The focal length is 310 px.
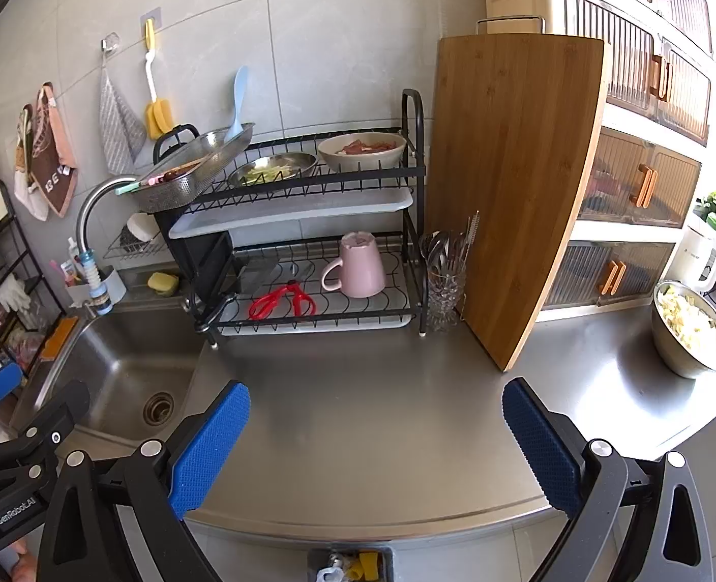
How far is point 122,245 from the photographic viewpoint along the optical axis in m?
0.544

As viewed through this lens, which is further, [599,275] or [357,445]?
[599,275]

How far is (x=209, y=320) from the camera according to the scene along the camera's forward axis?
49.0 centimetres

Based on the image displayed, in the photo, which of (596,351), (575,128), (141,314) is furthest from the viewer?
(141,314)

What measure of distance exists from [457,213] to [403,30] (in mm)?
365

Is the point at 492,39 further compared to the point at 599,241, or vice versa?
the point at 599,241

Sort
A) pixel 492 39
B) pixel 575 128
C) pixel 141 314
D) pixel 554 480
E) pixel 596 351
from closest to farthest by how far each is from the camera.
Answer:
1. pixel 554 480
2. pixel 575 128
3. pixel 492 39
4. pixel 596 351
5. pixel 141 314

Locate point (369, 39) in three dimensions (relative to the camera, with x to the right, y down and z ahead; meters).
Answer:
(0.014, -0.452, 0.430)

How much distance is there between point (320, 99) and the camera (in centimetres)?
50.7

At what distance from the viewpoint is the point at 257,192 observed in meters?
0.360

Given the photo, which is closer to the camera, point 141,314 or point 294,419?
point 294,419

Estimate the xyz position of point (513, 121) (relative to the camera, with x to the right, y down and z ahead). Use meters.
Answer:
(0.201, -0.225, 0.331)

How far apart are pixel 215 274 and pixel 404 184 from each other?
0.422 metres

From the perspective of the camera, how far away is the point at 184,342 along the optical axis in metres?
0.775

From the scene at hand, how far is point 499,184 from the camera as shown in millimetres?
397

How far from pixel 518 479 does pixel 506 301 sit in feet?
0.861

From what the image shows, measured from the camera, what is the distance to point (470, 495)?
32.6cm

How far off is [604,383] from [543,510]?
26.2cm

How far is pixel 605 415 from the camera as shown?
364 mm

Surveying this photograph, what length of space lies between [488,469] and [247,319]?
0.442 m

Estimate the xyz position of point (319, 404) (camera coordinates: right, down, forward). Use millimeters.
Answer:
(-61, 175, 462)

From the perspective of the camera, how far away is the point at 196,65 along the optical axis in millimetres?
437

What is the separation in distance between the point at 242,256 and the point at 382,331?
0.382 meters
